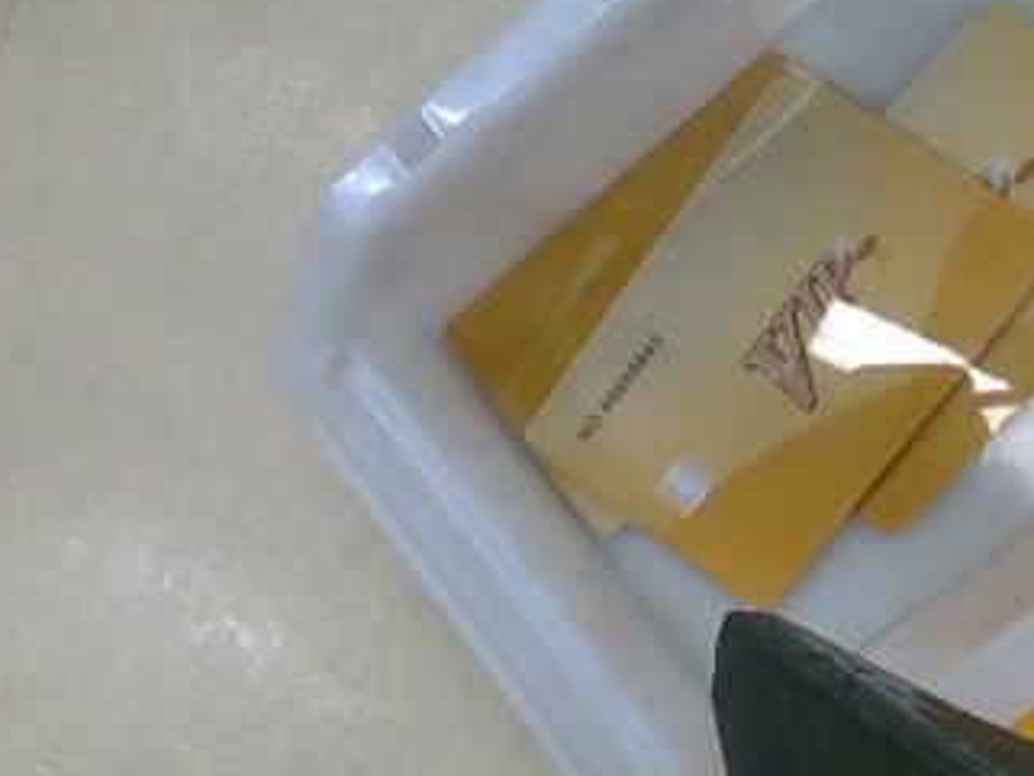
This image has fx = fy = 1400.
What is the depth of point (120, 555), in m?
0.320
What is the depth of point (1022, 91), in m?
0.249
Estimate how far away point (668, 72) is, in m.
0.239
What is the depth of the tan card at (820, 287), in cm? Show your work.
True size ≈ 8.5 cm
Opposite edges: (650, 526), (922, 146)
Size in the image = √((922 − 650)² + (526 − 146)²) = 467 px
Distance from the camera = focal length × true size / size in the image = 1400 × 8.5 / 467 = 25.5 cm
